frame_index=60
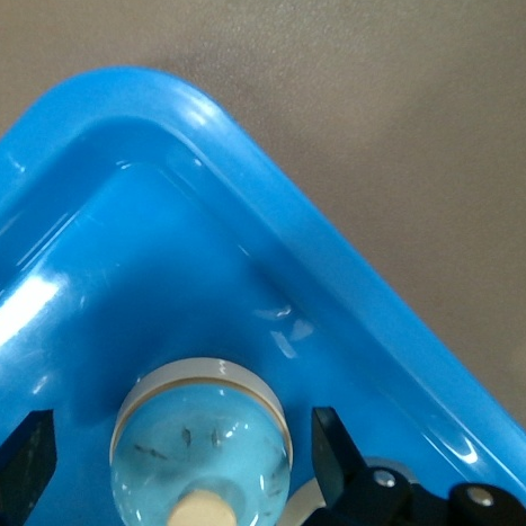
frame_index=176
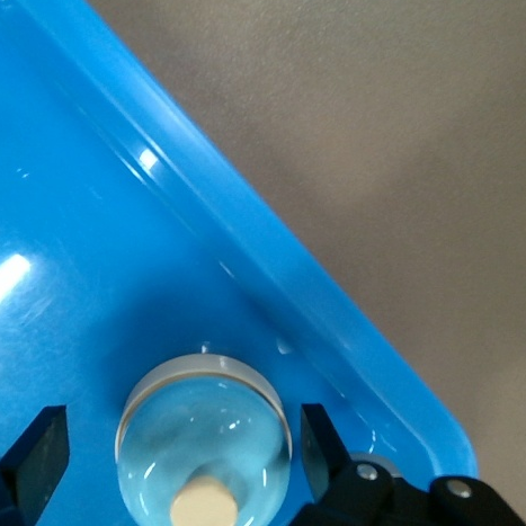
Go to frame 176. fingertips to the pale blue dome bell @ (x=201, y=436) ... 3.0 cm
